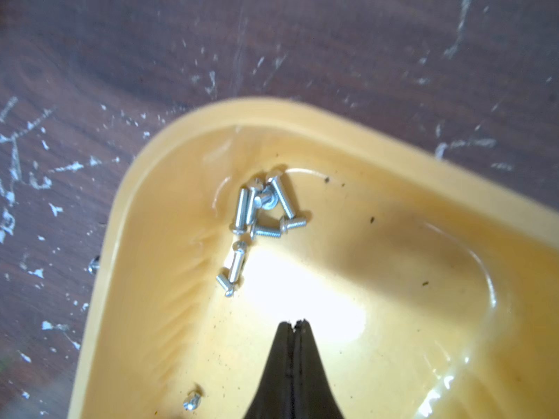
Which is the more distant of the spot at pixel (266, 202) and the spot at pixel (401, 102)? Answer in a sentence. I'd go with the spot at pixel (266, 202).
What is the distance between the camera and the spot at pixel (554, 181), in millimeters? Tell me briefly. Roughly 93 mm.
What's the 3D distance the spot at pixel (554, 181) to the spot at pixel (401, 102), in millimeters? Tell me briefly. approx 70 mm
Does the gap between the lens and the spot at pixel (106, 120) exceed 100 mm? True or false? True
